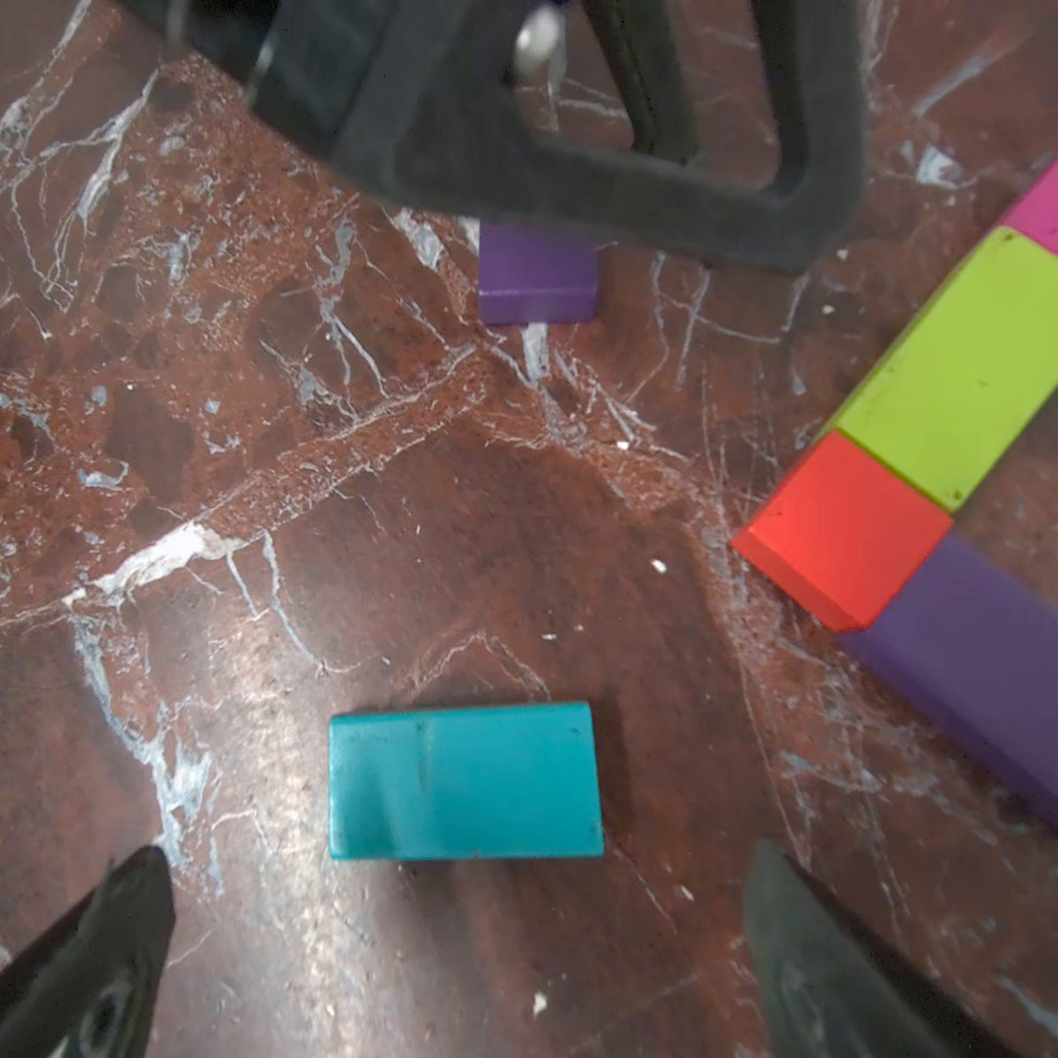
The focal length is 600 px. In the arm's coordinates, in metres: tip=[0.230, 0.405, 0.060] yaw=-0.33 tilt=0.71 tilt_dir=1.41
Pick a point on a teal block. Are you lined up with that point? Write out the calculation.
Teal block: pixel (447, 784)
Spot straight below the gripper: (481, 821)
Gap right in the image ≈ -0.008 m
Gap up in the image ≈ 0.007 m
Image right, in the arm's axes = (cos(yaw), sin(yaw)) = (cos(-0.33), sin(-0.33)) = (0.946, -0.324)
Image up, in the arm's axes = (-sin(yaw), cos(yaw)) = (0.324, 0.946)
Move = gap right * image right + gap up * image up = -0.008 * (0.946, -0.324) + 0.007 * (0.324, 0.946) = (-0.005, 0.009) m
Goal = tip + move = (0.230, 0.405) + (-0.005, 0.009) = (0.225, 0.414) m
Length of the move = sqrt((-0.005)^2 + 0.009^2) = 0.010 m
Lined up (within 0.02 m)? 0.010 < 0.02, so yes
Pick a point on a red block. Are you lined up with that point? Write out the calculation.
Red block: pixel (846, 531)
Spot straight below the gripper: (481, 821)
Gap right in the image ≈ 0.080 m
Gap up in the image ≈ 0.058 m
Image right, in the arm's axes = (cos(yaw), sin(yaw)) = (cos(-0.33), sin(-0.33)) = (0.946, -0.324)
Image up, in the arm's axes = (-sin(yaw), cos(yaw)) = (0.324, 0.946)
Move = gap right * image right + gap up * image up = 0.080 * (0.946, -0.324) + 0.058 * (0.324, 0.946) = (0.094, 0.029) m
Goal = tip + move = (0.230, 0.405) + (0.094, 0.029) = (0.324, 0.434) m
Length of the move = sqrt(0.094^2 + 0.029^2) = 0.098 m
Lined up (within 0.02 m)? 0.098 >= 0.02, so no
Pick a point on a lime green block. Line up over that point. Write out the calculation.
Lime green block: pixel (987, 350)
Spot straight below the gripper: (481, 821)
Gap right in the image ≈ 0.114 m
Gap up in the image ≈ 0.095 m
Image right, in the arm's axes = (cos(yaw), sin(yaw)) = (cos(-0.33), sin(-0.33)) = (0.946, -0.324)
Image up, in the arm's axes = (-sin(yaw), cos(yaw)) = (0.324, 0.946)
Move = gap right * image right + gap up * image up = 0.114 * (0.946, -0.324) + 0.095 * (0.324, 0.946) = (0.139, 0.053) m
Goal = tip + move = (0.230, 0.405) + (0.139, 0.053) = (0.369, 0.458) m
Length of the move = sqrt(0.139^2 + 0.053^2) = 0.149 m
Already lined up (within 0.02 m)? 0.149 >= 0.02, so no
